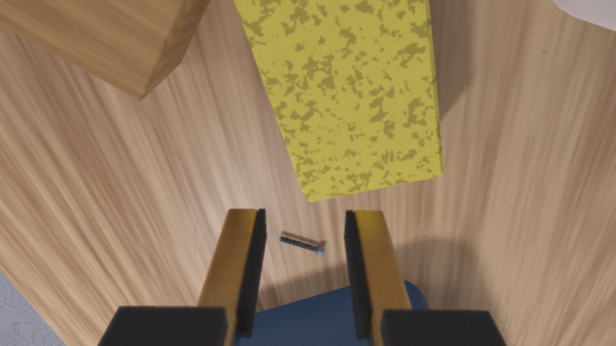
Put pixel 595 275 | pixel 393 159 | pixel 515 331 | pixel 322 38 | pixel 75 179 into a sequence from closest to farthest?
pixel 322 38 < pixel 393 159 < pixel 75 179 < pixel 595 275 < pixel 515 331

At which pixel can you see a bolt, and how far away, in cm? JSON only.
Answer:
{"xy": [303, 245], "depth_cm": 24.2}

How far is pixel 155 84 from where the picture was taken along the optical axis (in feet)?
0.49

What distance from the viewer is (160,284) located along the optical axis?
27.7 cm

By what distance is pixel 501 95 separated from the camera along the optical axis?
0.18m

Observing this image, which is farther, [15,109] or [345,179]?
[15,109]

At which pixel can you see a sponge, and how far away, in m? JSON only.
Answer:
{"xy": [349, 89], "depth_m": 0.148}

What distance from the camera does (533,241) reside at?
0.24m

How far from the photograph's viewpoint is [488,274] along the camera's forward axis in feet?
0.85

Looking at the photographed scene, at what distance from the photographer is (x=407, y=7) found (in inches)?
5.13

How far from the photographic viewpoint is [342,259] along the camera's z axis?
25.5cm

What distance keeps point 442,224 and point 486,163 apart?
49mm

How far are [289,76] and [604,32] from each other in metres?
0.15

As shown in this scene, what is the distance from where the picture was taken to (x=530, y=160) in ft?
0.67

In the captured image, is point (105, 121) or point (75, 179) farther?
point (75, 179)

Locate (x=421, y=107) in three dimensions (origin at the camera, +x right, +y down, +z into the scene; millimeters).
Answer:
(47, -28, 151)

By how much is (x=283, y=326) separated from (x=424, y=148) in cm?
18.0

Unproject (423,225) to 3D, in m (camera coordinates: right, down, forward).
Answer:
(0.075, 0.034, 0.235)

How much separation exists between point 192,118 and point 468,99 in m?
0.15
